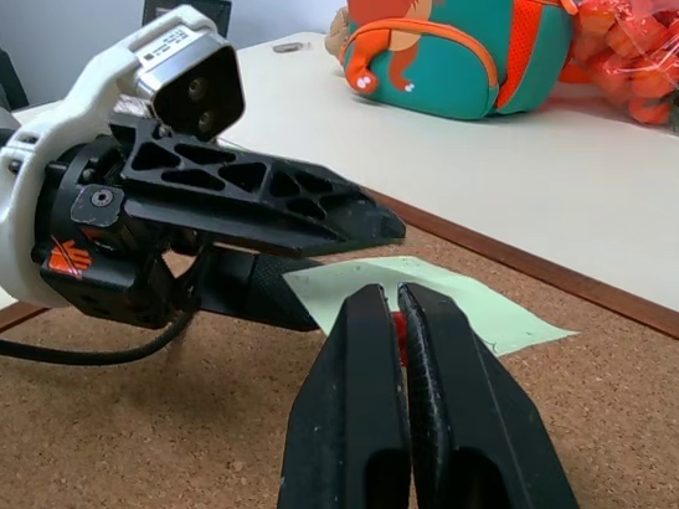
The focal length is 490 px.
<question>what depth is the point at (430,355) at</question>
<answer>About 7.1 cm from the camera.</answer>
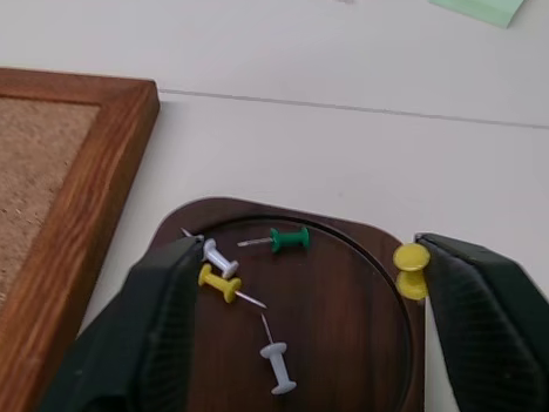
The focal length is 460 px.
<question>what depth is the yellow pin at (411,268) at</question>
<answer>About 10.3 cm from the camera.</answer>
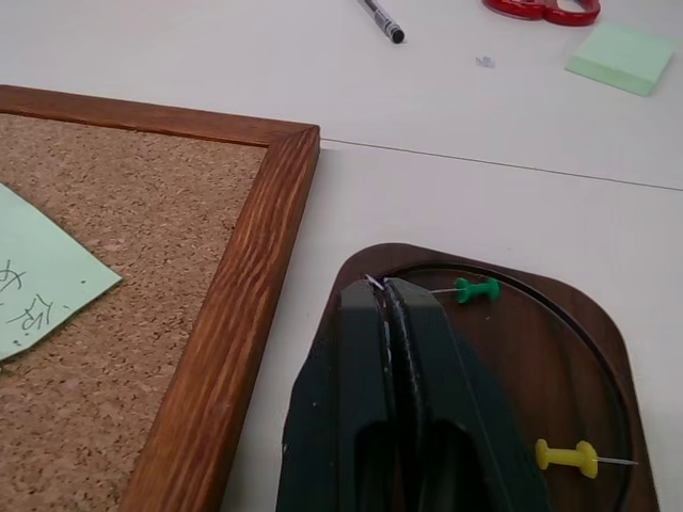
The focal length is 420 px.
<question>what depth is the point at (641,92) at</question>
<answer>About 25.3 cm from the camera.</answer>
